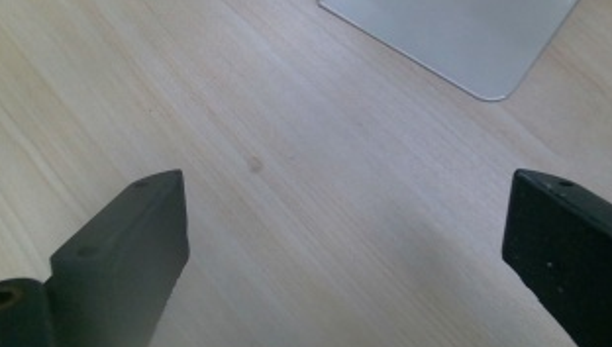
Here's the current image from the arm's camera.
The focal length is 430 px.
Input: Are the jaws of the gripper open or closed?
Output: The jaws of the gripper are open.
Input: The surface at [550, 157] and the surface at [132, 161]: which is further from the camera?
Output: the surface at [132, 161]
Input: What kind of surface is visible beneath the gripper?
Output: The surface is light-coloured with a wood-grain pattern.
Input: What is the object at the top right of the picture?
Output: A flat grey plate with rounded corners
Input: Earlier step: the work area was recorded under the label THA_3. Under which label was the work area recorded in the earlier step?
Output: The work area was recorded under the label THA_3.
